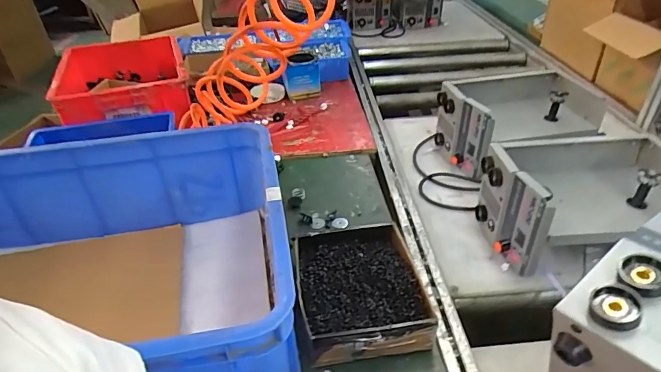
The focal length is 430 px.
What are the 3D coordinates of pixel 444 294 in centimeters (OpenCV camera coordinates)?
(17.4, 16.6, 65.0)

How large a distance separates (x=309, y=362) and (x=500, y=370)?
0.247 meters

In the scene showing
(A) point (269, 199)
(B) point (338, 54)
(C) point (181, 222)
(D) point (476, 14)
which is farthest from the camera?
(D) point (476, 14)

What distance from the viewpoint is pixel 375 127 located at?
1092mm

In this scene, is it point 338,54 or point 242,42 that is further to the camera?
point 338,54

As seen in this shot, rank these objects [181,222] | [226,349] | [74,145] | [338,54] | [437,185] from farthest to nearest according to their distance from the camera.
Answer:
[338,54] > [437,185] > [181,222] > [74,145] > [226,349]

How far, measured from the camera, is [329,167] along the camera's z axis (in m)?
0.936

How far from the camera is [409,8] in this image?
167.5 centimetres

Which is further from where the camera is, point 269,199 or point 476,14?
point 476,14

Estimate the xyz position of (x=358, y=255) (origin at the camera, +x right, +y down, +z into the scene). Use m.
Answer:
(0.043, 0.108, 0.658)

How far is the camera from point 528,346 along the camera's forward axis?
57.5 centimetres

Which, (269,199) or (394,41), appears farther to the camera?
(394,41)

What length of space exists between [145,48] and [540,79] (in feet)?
3.391

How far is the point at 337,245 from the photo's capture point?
683 mm

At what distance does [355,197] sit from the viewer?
0.837 meters

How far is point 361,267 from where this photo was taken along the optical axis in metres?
0.638

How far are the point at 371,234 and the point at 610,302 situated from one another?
0.420 metres

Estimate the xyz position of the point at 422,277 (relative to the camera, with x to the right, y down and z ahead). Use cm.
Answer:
(15.0, 14.9, 68.8)

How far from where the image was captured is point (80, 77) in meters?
1.196

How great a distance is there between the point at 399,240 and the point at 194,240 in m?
0.356

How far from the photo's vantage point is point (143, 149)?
2.205 feet

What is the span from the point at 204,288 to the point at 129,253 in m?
0.205

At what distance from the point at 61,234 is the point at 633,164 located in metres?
0.977
